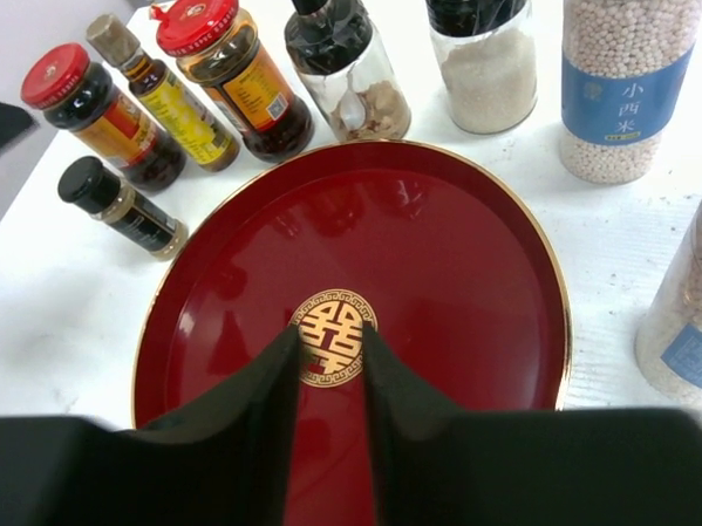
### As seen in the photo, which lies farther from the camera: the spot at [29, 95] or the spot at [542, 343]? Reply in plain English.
Between the spot at [29, 95] and the spot at [542, 343], the more distant from the lens is the spot at [29, 95].

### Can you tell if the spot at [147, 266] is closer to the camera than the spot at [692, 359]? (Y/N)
N

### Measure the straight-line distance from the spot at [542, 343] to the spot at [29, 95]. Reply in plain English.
distance from the spot at [542, 343] to the spot at [29, 95] is roughly 42.4 centimetres

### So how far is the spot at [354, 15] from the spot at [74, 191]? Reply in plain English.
The straight-line distance between the spot at [354, 15] and the spot at [74, 191] is 23.4 centimetres.

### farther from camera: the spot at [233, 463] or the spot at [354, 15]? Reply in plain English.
Ranking the spot at [233, 463] and the spot at [354, 15] by depth, the farther comes out as the spot at [354, 15].

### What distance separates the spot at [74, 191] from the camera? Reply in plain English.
Relative to the camera, the spot at [74, 191] sits at a depth of 33.4 centimetres.

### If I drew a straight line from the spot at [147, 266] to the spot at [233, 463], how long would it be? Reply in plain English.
A straight line from the spot at [147, 266] to the spot at [233, 463] would be 40.3 centimetres long.

